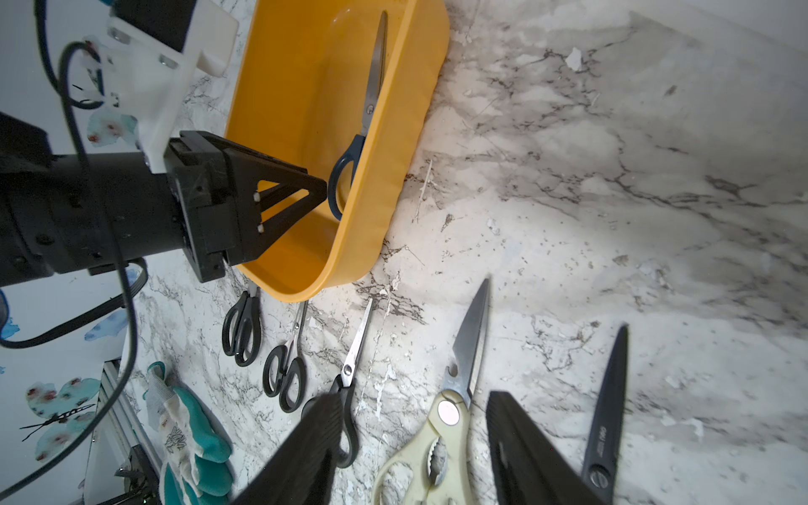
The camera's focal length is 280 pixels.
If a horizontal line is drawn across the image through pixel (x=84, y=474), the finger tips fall above it.
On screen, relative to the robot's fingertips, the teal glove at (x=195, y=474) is lower.
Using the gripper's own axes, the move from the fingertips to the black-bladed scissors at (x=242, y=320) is 18.5 cm to the left, 11.9 cm down and 18.8 cm forward.
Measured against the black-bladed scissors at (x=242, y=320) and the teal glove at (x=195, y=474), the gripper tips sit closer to the black-bladed scissors.
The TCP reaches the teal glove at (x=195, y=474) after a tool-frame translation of 24.3 cm to the left, 27.1 cm down and 11.8 cm forward.
